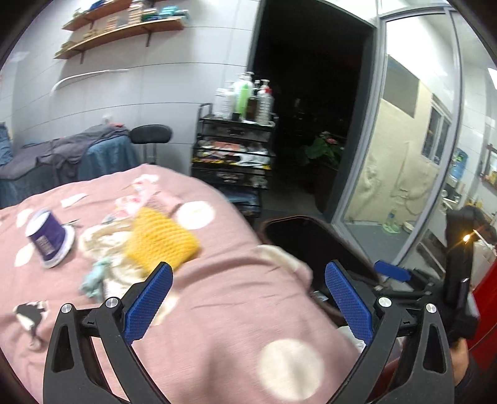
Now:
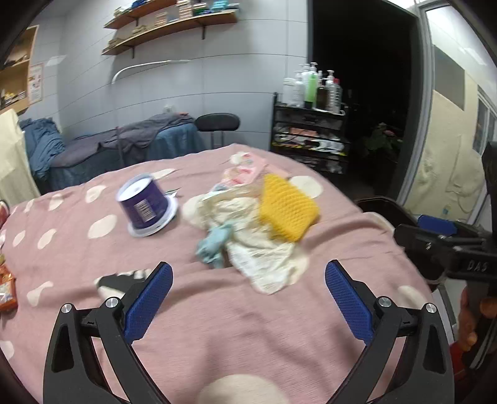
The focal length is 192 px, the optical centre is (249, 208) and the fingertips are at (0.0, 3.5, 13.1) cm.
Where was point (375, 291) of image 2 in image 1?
[225, 350]
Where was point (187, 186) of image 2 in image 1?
[88, 215]
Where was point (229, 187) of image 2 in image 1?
[117, 218]
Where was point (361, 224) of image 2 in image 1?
[241, 262]
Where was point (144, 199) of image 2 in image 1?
[43, 235]
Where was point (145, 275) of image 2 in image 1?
[45, 306]
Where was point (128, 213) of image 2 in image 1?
[36, 246]
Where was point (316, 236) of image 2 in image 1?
[184, 276]
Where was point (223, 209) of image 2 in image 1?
[105, 244]
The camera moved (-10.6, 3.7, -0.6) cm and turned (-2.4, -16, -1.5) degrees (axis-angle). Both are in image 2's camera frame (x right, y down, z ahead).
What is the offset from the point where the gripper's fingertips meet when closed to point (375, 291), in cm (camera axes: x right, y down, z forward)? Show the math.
Same point in image 1: (225, 350)
Lens distortion: too large to triangulate
Depth ≈ 14.7 cm
Right of the camera ≈ 12.5 cm
Down from the camera ≈ 8.2 cm
From the fingertips = (right, down, depth) − fingertips = (12.5, 8.2, 14.7) − (0.0, 3.5, 13.1) = (12.5, 4.7, 1.6) cm
Between the fingers? no
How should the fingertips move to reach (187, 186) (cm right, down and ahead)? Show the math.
Same point in image 1: (88, 215)
Lens distortion: too large to triangulate
Depth ≈ 35.4 cm
Right of the camera ≈ -11.9 cm
Down from the camera ≈ -4.2 cm
From the fingertips = (right, down, depth) − fingertips = (-11.9, -4.2, 35.4) − (0.0, 3.5, 13.1) = (-11.9, -7.7, 22.3) cm
Between the fingers? no
